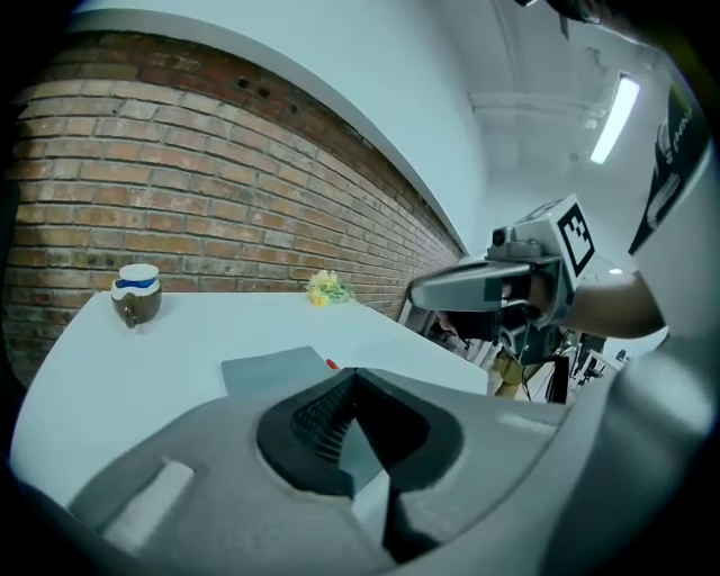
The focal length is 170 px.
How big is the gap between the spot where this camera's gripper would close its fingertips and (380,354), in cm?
26.9

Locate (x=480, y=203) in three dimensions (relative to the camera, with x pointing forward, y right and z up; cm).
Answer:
(215.5, 195.0, 127.7)

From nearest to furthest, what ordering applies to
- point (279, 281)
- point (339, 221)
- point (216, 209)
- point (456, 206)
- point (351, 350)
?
point (351, 350), point (216, 209), point (279, 281), point (339, 221), point (456, 206)

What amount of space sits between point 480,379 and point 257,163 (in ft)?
2.884

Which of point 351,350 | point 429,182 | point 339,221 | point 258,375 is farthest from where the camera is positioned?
point 429,182

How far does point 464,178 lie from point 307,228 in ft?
5.395

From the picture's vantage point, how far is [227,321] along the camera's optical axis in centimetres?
29.7

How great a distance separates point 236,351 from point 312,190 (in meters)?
0.589

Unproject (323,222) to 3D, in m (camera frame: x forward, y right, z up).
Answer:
(0.676, -0.135, 0.260)

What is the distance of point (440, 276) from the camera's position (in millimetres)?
136

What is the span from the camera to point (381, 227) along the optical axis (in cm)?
95.2

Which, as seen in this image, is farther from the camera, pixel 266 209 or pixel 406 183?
pixel 406 183

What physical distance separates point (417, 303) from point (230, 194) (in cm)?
58.2

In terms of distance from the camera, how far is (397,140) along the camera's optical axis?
0.608 m

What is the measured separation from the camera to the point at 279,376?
8.23 inches

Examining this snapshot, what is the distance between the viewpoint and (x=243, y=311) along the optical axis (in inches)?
14.00

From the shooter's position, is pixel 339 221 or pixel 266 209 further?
pixel 339 221

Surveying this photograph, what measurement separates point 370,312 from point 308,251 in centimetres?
34.9

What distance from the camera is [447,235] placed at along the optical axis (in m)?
1.802

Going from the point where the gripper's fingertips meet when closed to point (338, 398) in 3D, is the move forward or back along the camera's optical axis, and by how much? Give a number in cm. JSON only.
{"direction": "back", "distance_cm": 2.7}

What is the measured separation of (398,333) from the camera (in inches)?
19.03

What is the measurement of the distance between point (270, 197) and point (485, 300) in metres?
0.623

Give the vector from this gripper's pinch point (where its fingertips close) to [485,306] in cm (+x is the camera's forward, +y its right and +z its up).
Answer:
(0.8, 9.7, 3.6)

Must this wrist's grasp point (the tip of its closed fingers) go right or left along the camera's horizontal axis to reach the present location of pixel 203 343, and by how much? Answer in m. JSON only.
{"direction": "left", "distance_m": 0.260}

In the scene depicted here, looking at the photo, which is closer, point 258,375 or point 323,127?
point 258,375

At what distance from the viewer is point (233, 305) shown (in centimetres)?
36.2

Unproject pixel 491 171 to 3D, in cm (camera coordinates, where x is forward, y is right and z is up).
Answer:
(218.9, 237.4, 199.3)
